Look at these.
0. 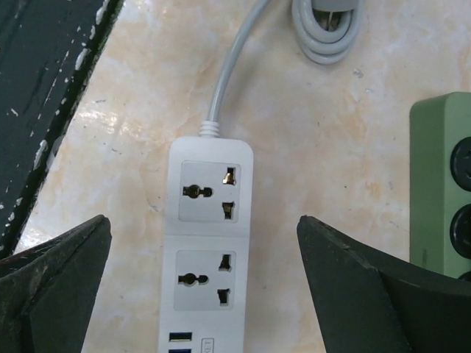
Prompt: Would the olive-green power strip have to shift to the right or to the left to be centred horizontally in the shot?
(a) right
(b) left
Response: b

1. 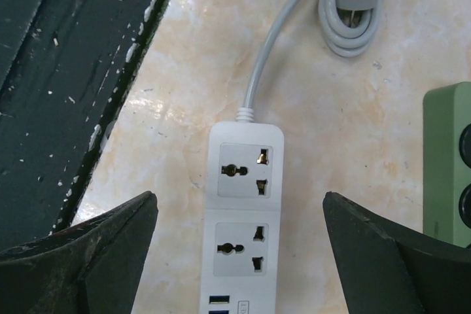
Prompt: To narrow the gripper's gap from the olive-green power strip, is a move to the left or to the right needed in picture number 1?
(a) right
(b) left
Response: a

